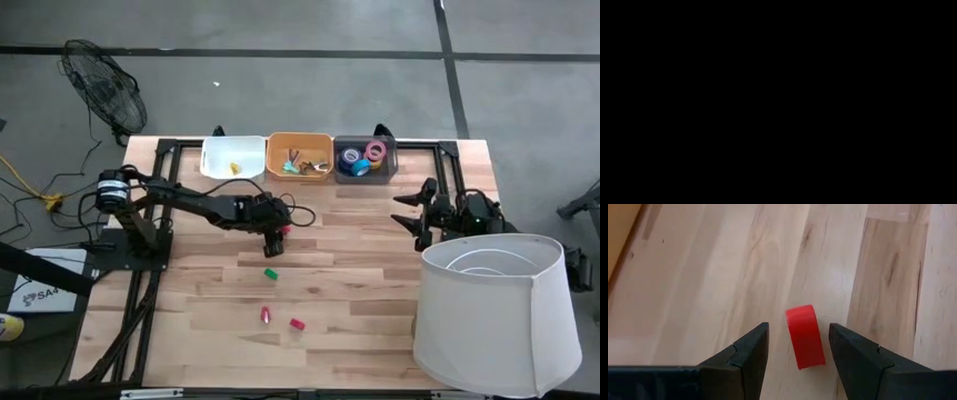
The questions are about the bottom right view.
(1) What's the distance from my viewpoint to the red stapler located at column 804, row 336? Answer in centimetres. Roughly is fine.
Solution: 10 cm.
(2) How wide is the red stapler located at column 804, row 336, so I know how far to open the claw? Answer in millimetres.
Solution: 17 mm.
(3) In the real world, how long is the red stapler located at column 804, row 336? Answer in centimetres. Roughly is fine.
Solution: 4 cm.
